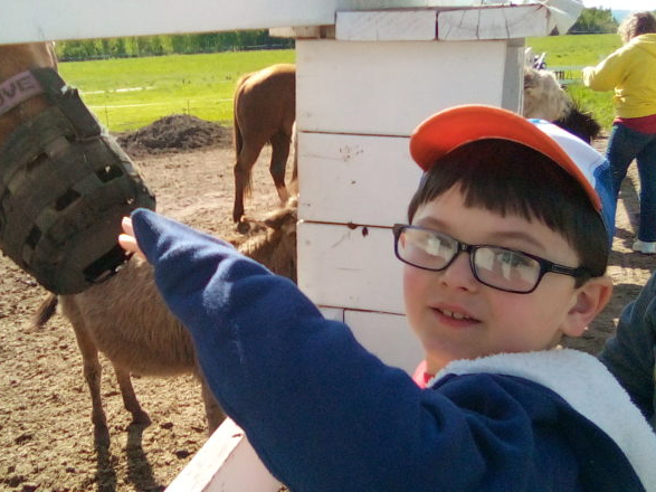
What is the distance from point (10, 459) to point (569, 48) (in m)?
42.8

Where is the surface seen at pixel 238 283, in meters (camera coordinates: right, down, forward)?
(-0.11, 0.05, 0.79)

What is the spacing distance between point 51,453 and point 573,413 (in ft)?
10.7

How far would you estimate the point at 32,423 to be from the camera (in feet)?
11.9

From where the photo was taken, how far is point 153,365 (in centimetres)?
345

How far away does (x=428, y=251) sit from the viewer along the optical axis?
1.05 m

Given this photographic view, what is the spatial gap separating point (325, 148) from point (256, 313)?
1.67 m

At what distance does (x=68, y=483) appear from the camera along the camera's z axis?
3.22 meters

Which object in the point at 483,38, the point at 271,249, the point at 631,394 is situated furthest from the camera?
the point at 271,249

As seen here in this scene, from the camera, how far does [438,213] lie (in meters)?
1.07

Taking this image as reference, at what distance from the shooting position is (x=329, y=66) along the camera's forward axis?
230 centimetres

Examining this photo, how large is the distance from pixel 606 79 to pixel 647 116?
0.45m

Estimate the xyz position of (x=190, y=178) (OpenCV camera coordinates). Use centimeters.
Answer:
(-198, -98, 924)

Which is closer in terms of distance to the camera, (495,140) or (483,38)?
(495,140)

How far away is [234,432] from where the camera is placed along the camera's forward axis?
178 centimetres

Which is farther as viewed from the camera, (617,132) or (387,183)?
(617,132)

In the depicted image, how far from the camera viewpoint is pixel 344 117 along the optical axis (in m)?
2.32

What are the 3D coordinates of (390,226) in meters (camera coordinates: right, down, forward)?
(0.23, -0.07, 2.40)

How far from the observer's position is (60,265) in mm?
1248

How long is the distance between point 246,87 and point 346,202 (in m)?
5.88

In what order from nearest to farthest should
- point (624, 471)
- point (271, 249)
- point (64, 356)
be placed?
point (624, 471) → point (271, 249) → point (64, 356)

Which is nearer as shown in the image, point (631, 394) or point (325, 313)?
point (631, 394)

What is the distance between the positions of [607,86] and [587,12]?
5738 cm
